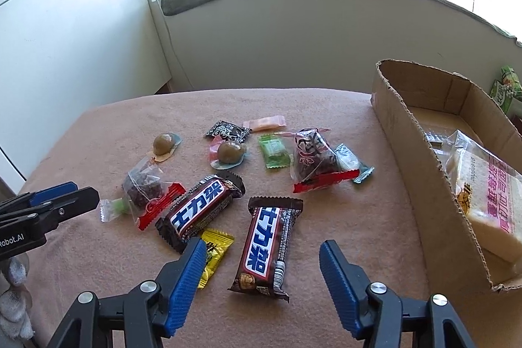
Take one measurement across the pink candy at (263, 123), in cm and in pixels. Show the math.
Real span ≈ 4.6 cm
Opposite edges: (244, 127), (285, 120)
Span in the image = √((285 - 244)² + (127 - 120)²) = 42 px
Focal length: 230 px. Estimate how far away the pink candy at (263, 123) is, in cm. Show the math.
Distance = focal length · real span / span in the image = 230 · 4.6 / 42 = 25.2 cm
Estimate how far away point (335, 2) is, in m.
0.432
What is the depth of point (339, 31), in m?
0.496
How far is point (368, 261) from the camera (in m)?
0.139
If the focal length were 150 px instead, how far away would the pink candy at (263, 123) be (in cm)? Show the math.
Distance = focal length · real span / span in the image = 150 · 4.6 / 42 = 16.4 cm
